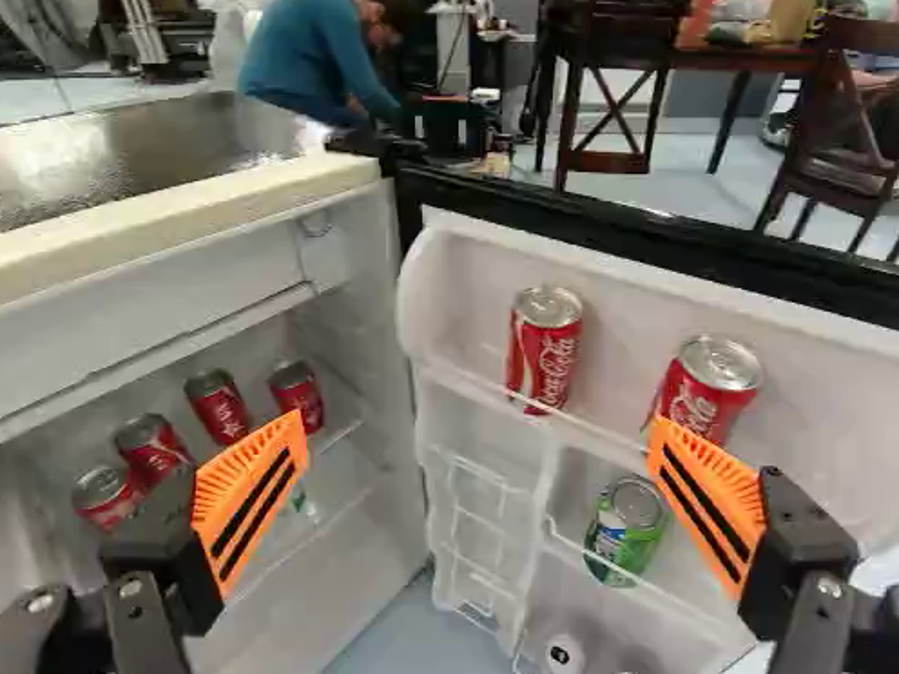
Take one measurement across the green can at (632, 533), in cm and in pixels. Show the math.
True size ≈ 5.8 cm
Endpoints: (594, 520), (658, 542)
Apparent size = √((658 - 594)² + (542 - 520)²) = 68 px
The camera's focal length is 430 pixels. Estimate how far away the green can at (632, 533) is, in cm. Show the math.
Depth = focal length · true size / apparent size = 430 · 5.8 / 68 = 36.7 cm
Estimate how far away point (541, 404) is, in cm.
35.8
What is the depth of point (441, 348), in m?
0.419
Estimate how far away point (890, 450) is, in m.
0.254
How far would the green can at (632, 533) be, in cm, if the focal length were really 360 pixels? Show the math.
Depth = focal length · true size / apparent size = 360 · 5.8 / 68 = 30.7 cm
